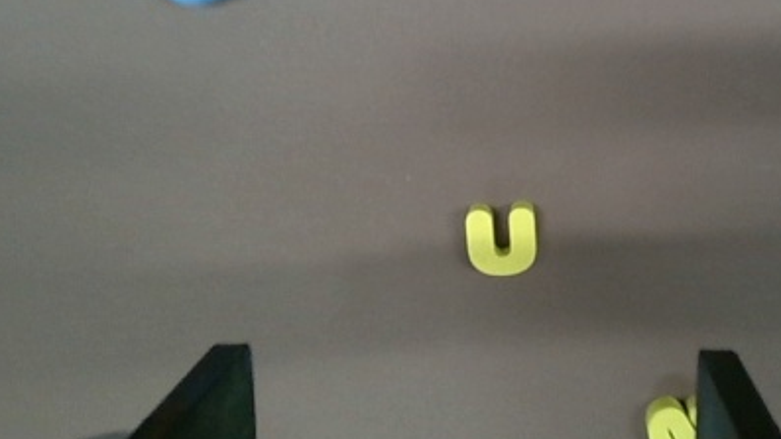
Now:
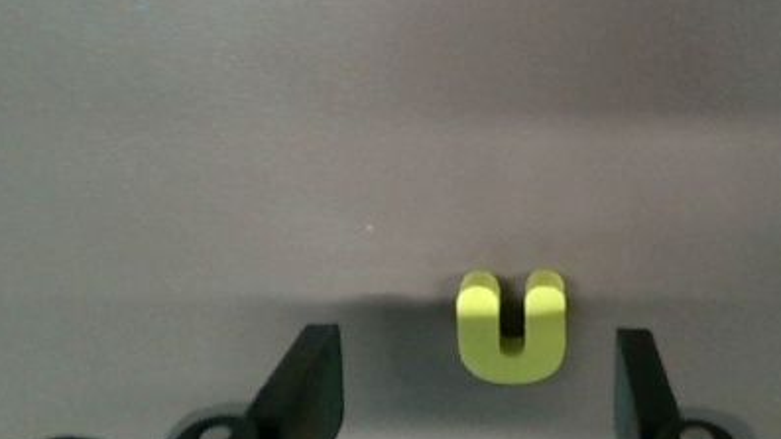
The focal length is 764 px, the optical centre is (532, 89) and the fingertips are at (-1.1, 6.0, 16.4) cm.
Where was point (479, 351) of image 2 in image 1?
[480, 254]
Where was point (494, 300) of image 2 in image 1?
[489, 219]
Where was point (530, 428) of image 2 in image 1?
[516, 309]
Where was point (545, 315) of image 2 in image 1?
[523, 228]
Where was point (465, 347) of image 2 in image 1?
[472, 251]
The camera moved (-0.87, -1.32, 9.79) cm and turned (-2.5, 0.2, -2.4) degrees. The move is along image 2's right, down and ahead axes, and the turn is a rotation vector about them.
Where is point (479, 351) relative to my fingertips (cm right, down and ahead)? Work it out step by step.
In image 1: (480, 254)
Lens distortion: small
Corrected for the turn = (480, 254) rotated by (2.5, -0.2, 2.4) degrees = (472, 217)
Parallax in y = 217 - 351 = -134 px
Pixels from centre = 217 - 89 = 128 px
Depth = (focal length * move down - pixels from centre * move ahead) / parallax = (764 * (-1.32) - 128 * 9.79) / (-134) = (-1008.48 - 1253.12) / (-134) = -2261.6 / (-134) = 16.9 cm
Right of the camera = (x - centre x) * depth / focal length = (479 - 532) * 16.9 / 764 = -1.2 cm
Down from the camera = (y - centre y) * depth / focal length = (351 - 89) * 16.9 / 764 = 5.8 cm
From the fingertips = (right, down, depth) - fingertips = (-1.2, 5.8, 16.9) - (-1.1, 6.0, 16.4) = (-0.1, -0.2, 0.5) cm
Would closing now pinch that exact spot? maybe
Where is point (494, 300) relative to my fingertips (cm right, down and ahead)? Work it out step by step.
In image 1: (489, 219)
Lens distortion: small
Corrected for the turn = (489, 219) rotated by (2.5, -0.2, 2.4) degrees = (482, 183)
Parallax in y = 183 - 300 = -117 px
Pixels from centre = 183 - 89 = 94 px
Depth = (focal length * move down - pixels from centre * move ahead) / parallax = (764 * (-1.32) - 94 * 9.79) / (-117) = (-1008.48 - 920.26) / (-117) = -1928.74 / (-117) = 16.5 cm
Right of the camera = (x - centre x) * depth / focal length = (494 - 532) * 16.5 / 764 = -0.8 cm
Down from the camera = (y - centre y) * depth / focal length = (300 - 89) * 16.5 / 764 = 4.6 cm
From the fingertips = (right, down, depth) - fingertips = (-0.8, 4.6, 16.5) - (-1.1, 6.0, 16.4) = (0.3, -1.4, 0.1) cm
Would closing now pinch that exact spot? maybe
